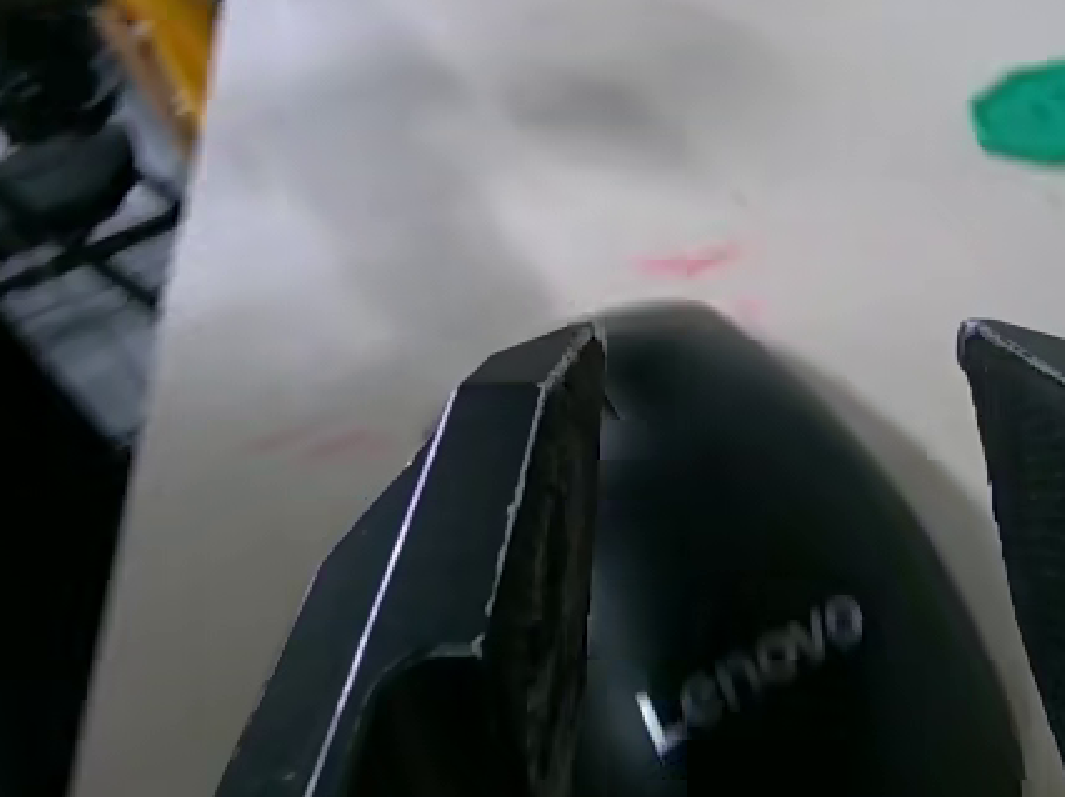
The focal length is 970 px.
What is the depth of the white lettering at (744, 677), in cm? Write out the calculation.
Actual size ≈ 2.9 cm
Edge pixels: (647, 730), (861, 615)
Size in the image = √((861 - 647)² + (730 - 615)²) = 243 px
Distance from the camera = focal length × actual size / size in the image = 970 × 2.9 / 243 = 11.6 cm
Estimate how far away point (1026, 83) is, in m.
0.242
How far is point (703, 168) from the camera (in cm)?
26.3
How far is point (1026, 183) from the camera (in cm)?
21.5
